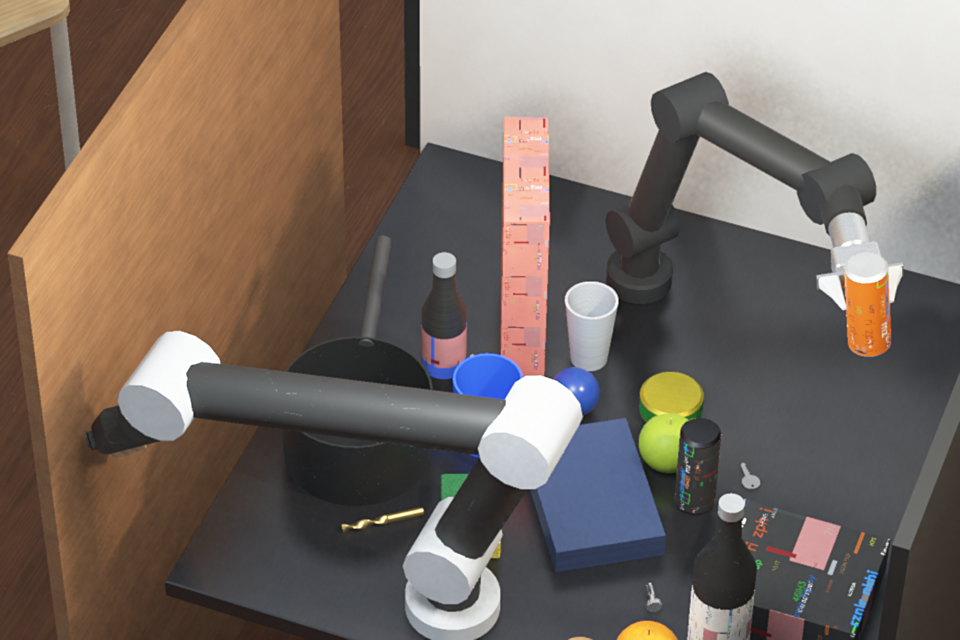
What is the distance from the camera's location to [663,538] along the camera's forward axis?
162.92 inches

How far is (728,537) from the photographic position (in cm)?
384.5

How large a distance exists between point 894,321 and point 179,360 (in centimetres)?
109.4

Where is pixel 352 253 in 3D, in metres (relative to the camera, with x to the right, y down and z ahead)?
(-0.219, -0.114, 5.571)

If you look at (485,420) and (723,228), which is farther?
(723,228)

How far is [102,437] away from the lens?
404.6 centimetres

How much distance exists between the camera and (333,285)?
4.961m

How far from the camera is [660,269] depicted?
4486 mm

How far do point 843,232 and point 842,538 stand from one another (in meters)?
0.391

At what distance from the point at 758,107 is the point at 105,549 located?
1071mm

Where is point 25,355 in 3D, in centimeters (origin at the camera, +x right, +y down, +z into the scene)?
(-54.7, 4.3, 390.0)

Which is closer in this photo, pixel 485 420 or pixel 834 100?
pixel 485 420

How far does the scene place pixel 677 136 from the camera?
163.94 inches

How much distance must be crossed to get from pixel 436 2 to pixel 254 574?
89.3 cm

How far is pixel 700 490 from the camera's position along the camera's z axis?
13.702ft

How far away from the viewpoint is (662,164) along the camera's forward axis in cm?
426.4

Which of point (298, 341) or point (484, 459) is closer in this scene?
point (484, 459)

